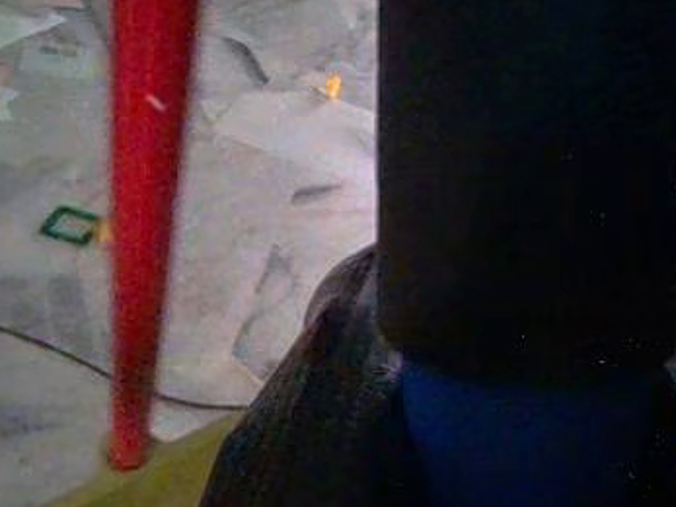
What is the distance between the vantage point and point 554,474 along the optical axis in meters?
0.061

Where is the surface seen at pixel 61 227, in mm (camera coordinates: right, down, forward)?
(-412, -40, 1242)

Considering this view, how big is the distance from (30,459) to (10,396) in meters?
0.093

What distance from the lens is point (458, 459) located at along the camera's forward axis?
0.204 ft

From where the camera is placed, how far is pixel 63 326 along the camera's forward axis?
1096 millimetres

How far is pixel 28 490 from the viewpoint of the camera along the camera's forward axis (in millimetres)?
911

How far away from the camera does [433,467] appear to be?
0.209ft

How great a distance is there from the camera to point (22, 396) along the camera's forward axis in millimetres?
999

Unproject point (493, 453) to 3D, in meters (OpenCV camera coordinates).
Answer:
(0.012, 0.015, 0.061)

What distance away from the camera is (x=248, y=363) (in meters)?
1.122

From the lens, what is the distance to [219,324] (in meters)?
1.166

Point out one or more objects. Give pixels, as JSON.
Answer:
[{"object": "broom handle", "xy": [154, 125]}]
